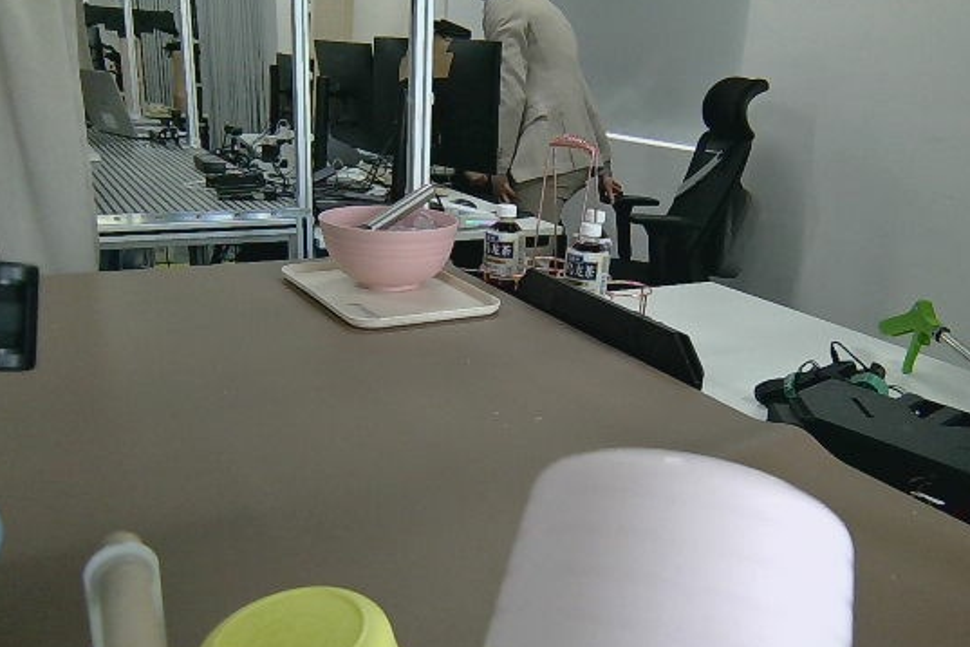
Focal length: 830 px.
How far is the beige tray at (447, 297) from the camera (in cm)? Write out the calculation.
True size ≈ 26.5 cm
Edge pixels: (304, 291), (498, 306)
Size in the image = √((498 − 304)² + (306 − 291)²) = 195 px
Depth = focal length × true size ÷ size in the image = 830 × 26.5 ÷ 195 = 112.8 cm
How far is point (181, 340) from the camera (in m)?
0.946
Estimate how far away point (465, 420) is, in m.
0.793
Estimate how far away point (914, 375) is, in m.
1.318
